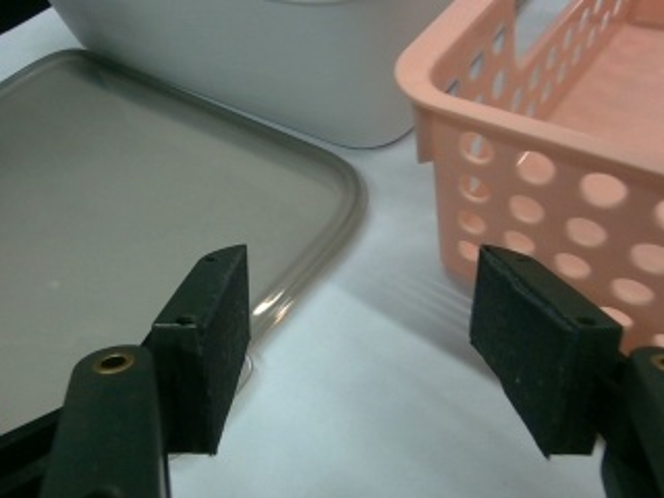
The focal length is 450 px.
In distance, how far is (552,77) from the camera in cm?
19.0

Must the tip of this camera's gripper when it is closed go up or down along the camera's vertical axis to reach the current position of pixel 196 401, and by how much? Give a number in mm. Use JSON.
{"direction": "down", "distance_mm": 18}

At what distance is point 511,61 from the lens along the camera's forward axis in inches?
6.06

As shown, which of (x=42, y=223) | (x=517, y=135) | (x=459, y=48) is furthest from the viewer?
(x=42, y=223)

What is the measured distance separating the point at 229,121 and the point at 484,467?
209 mm

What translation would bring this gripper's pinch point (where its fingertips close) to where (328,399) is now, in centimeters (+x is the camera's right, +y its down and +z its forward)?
(-0.8, 4.4, 3.9)

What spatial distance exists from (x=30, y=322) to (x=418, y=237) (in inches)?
6.75

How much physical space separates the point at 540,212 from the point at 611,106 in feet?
0.427

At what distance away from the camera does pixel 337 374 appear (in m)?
0.157

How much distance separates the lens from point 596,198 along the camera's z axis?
101mm

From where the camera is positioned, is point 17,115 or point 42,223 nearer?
point 42,223

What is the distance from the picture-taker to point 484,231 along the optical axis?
0.452ft

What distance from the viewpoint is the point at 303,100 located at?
0.692 ft

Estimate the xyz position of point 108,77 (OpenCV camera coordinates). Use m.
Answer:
(-0.157, -0.121, 0.313)

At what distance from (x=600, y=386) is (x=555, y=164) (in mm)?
51

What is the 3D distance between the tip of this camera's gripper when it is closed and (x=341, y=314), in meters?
0.061

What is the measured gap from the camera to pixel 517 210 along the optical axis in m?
0.121

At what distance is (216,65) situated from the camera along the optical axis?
23.3 centimetres

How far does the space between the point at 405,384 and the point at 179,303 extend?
0.097 meters

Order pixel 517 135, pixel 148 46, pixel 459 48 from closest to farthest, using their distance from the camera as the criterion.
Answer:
pixel 517 135 → pixel 459 48 → pixel 148 46

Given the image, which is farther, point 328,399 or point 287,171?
point 287,171

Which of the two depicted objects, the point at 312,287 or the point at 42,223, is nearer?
the point at 312,287

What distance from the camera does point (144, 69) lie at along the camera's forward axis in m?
0.296

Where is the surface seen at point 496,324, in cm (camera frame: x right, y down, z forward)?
(3.3, 1.5, 9.1)

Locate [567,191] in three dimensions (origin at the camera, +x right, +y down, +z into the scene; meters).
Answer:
(0.054, -0.013, 0.105)

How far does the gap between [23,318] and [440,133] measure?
19.2cm

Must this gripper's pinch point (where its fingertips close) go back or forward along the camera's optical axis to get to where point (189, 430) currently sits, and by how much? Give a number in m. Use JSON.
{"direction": "back", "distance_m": 0.040}
